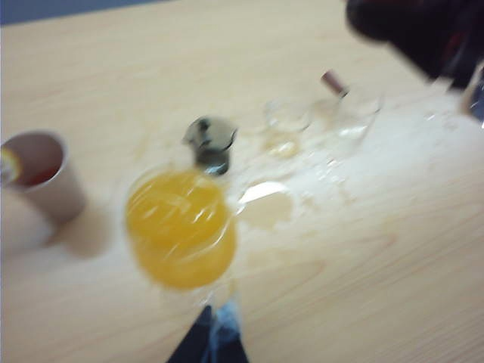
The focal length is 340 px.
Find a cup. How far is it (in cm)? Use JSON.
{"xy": [48, 185], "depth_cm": 33.9}
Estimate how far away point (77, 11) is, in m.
0.63
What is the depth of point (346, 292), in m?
0.39
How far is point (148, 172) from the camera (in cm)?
45.8
